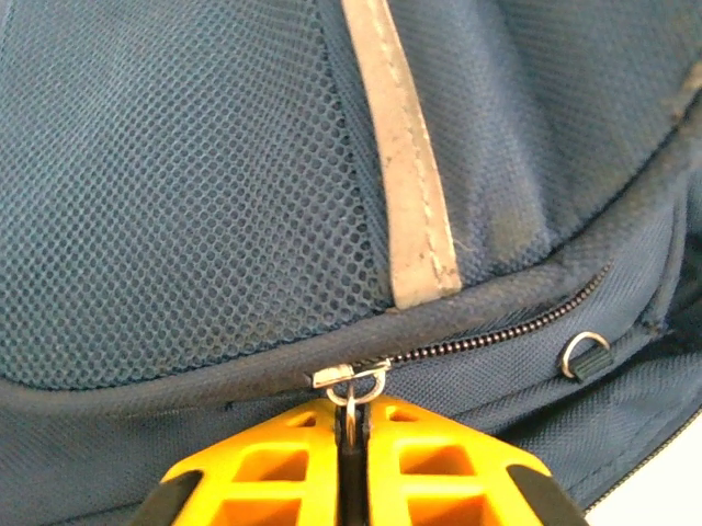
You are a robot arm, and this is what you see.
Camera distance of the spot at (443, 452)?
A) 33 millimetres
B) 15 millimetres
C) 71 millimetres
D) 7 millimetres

C)

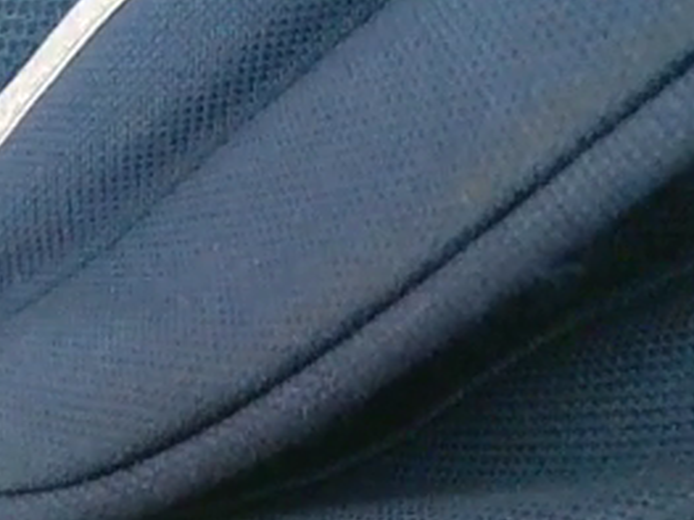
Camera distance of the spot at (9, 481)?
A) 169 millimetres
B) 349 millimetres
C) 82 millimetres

C)

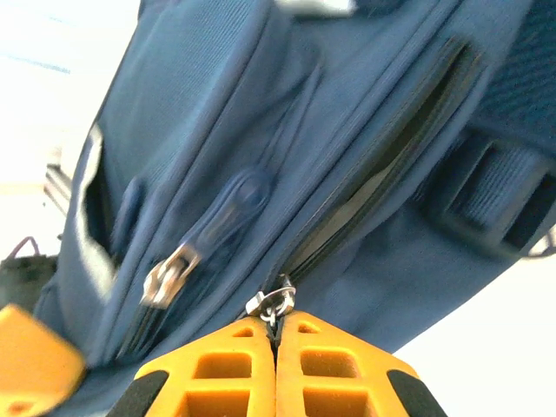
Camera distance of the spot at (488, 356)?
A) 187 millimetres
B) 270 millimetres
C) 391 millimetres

A)

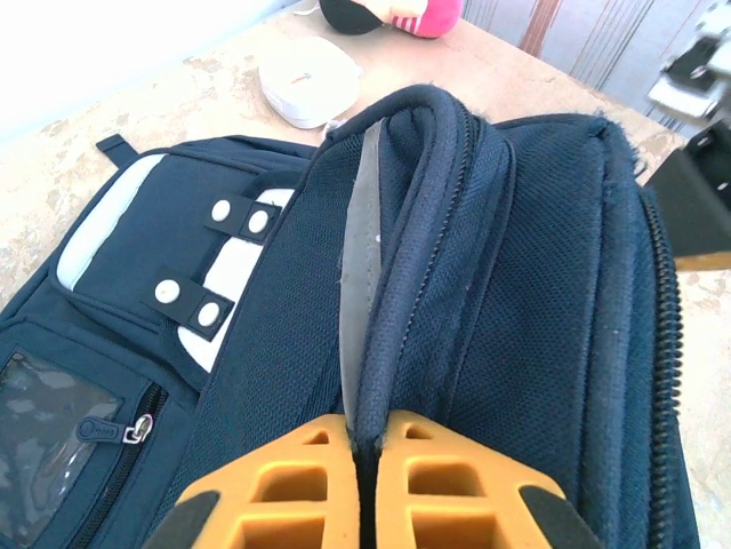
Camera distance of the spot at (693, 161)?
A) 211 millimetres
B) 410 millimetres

A)

